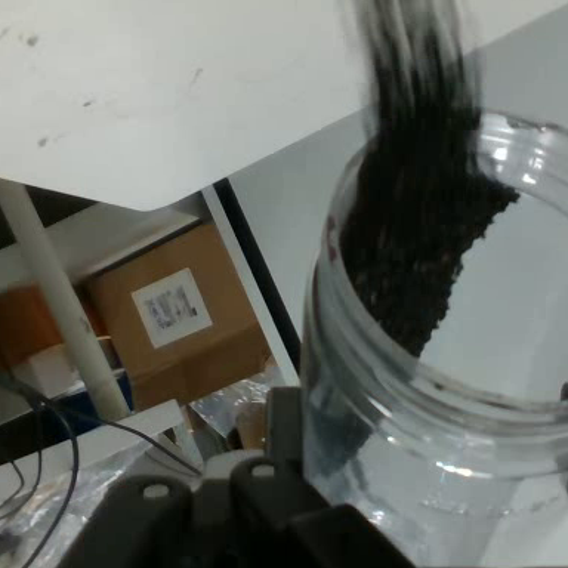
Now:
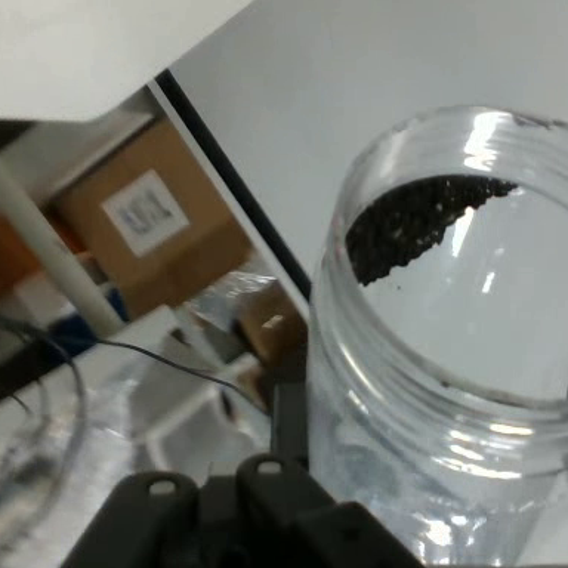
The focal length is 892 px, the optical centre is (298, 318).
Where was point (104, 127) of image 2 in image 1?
[152, 221]
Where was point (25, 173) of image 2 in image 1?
[67, 251]
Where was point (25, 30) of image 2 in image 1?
[115, 118]
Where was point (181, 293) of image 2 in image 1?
[191, 392]
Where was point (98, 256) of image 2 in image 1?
[117, 343]
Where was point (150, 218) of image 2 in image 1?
[175, 313]
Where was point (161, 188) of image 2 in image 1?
[192, 287]
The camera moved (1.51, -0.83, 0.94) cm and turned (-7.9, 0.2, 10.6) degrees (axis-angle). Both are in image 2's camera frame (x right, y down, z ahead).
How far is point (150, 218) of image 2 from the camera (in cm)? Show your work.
Same point in image 1: (175, 313)
Lens distortion: small
With the camera's turn undone = (175, 313) rotated by (7.9, -0.2, -10.6) degrees = (161, 213)
Disparity in x = 161 − 150 = 11 px
Pixels from centre = 161 − 298 = -137 px
Depth = (focal length × move right − pixels from centre × move ahead) ÷ disparity = (892 × 1.51 − (-137) × 0.94) ÷ 11 = (1346.92 − (-128.78)) ÷ 11 = 1475.7 ÷ 11 = 134.2 cm
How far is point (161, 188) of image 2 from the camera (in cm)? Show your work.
Same point in image 1: (192, 287)
Lens distortion: small
With the camera's turn undone = (192, 287) rotated by (7.9, -0.2, -10.6) degrees = (172, 184)
Disparity in x = 172 − 161 = 11 px
Pixels from centre = 172 − 298 = -126 px
Depth = (focal length × move right − pixels from centre × move ahead) ÷ disparity = (892 × 1.51 − (-126) × 0.94) ÷ 11 = (1346.92 − (-118.44)) ÷ 11 = 1465.36 ÷ 11 = 133.2 cm
